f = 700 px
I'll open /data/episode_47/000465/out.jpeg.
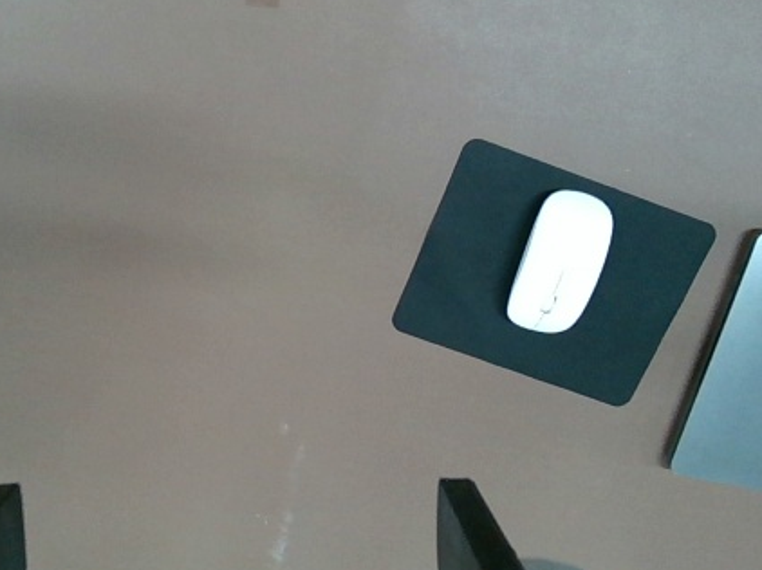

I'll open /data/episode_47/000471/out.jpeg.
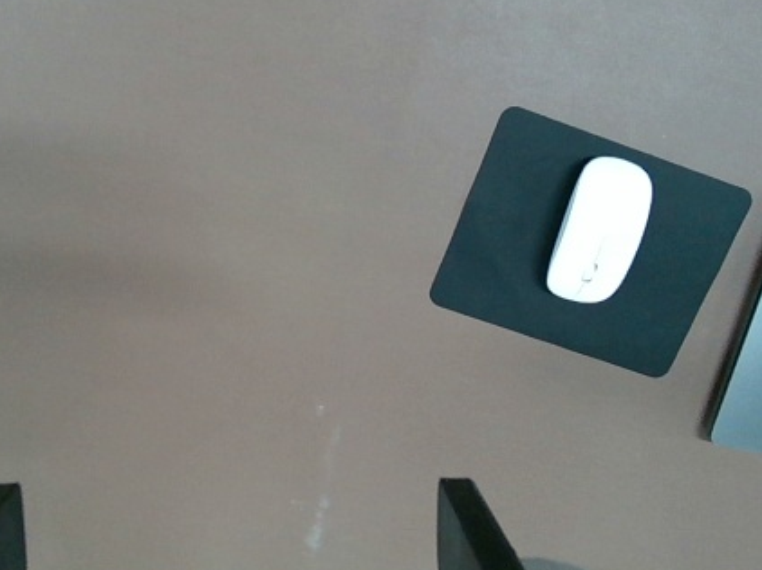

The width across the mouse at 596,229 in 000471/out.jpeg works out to 6.0 cm.
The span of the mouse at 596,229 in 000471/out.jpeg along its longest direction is 11.0 cm.
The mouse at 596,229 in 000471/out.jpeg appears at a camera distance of 51.6 cm.
